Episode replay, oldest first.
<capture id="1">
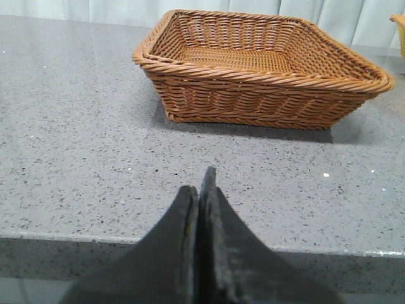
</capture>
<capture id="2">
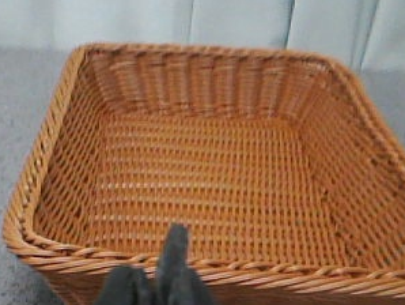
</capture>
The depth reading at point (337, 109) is 55 cm.
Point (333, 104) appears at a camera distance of 56 cm.
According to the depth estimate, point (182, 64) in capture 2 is 60 cm from the camera.
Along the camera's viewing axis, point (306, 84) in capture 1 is 26 cm out.
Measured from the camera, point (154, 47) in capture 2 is 60 cm away.
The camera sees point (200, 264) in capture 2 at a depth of 32 cm.
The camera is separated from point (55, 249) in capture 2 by 31 cm.
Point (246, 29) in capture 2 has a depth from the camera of 79 cm.
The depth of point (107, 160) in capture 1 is 25 cm.
